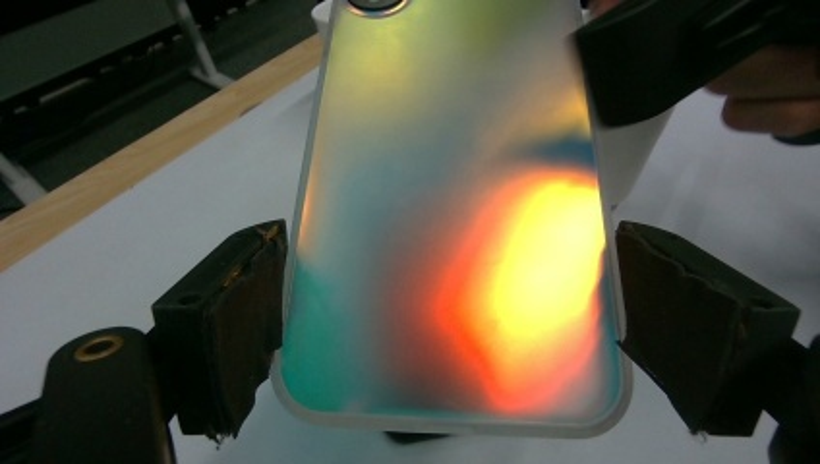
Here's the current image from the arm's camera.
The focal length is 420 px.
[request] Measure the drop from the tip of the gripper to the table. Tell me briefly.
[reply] The tips are 5.4 inches up.
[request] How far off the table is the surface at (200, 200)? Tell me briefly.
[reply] Its height is 0.0 inches.
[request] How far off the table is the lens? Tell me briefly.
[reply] The camera is at 9.0 inches.
